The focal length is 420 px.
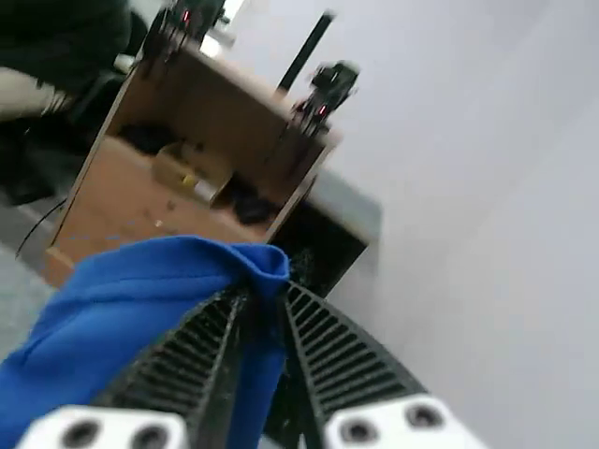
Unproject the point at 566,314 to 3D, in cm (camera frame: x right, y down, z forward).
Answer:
(69.5, 24.6, 108.9)

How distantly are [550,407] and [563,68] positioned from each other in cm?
92.0

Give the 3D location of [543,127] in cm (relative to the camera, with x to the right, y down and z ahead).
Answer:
(71.3, -26.1, 122.5)

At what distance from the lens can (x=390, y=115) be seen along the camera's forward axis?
1.36 meters

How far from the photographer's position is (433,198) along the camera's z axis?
1.34 m

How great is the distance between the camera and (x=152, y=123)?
109.0 cm

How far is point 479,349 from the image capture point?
120.4 cm

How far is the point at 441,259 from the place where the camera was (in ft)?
4.32

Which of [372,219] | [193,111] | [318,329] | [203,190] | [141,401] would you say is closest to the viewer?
[141,401]

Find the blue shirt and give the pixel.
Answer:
[141, 326]

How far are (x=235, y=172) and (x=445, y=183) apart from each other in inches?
25.78

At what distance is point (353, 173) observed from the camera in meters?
1.42

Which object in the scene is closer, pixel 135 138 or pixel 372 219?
pixel 135 138

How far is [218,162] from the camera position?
3.722 feet

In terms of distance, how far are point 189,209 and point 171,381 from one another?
929 mm

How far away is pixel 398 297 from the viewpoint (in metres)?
1.37

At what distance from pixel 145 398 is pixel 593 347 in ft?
4.11

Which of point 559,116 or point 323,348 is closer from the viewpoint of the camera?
point 323,348
